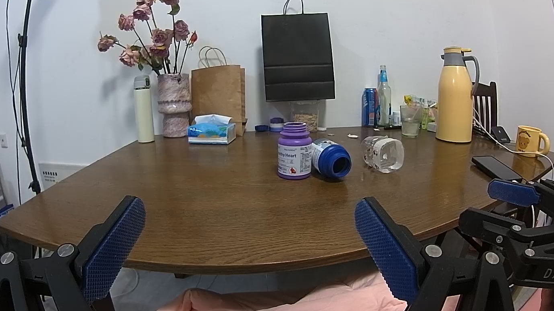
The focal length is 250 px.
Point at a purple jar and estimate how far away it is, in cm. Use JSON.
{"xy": [294, 143], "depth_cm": 43.9}
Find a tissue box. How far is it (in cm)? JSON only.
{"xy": [209, 128], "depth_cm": 77.5}
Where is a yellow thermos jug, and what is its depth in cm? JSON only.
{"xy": [455, 86], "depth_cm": 58.2}
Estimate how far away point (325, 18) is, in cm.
82.8
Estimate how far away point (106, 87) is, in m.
0.991
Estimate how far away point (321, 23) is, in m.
0.832
